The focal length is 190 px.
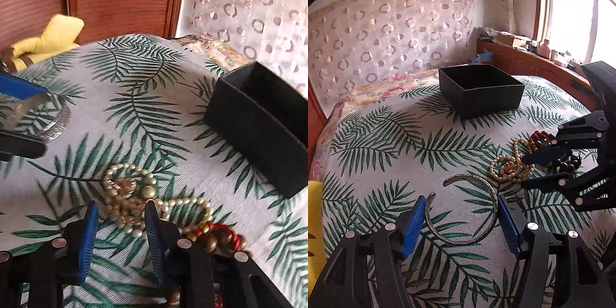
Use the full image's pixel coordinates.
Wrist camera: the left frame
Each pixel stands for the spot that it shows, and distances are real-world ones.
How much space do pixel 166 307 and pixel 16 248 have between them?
0.11 metres

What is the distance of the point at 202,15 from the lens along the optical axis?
1655 millimetres

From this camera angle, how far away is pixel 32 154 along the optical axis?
0.10 metres

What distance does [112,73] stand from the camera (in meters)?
0.24

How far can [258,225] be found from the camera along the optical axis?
13.7 cm

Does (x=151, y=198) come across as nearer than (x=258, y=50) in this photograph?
Yes

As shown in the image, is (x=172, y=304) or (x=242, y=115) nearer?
(x=172, y=304)

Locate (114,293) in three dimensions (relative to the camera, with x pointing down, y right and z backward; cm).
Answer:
(8.8, -2.1, -9.4)

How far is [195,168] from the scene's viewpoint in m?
0.16

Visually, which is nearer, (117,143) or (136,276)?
(136,276)

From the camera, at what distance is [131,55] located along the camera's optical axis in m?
0.28

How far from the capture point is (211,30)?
170.8 cm

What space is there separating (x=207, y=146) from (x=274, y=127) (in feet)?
0.22

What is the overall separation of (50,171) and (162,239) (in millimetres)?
108

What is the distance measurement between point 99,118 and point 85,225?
0.12 metres

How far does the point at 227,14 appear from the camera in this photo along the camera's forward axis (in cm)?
146.5

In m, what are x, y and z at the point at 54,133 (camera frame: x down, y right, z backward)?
(-0.014, -0.066, -0.114)

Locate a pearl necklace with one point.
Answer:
(123, 199)
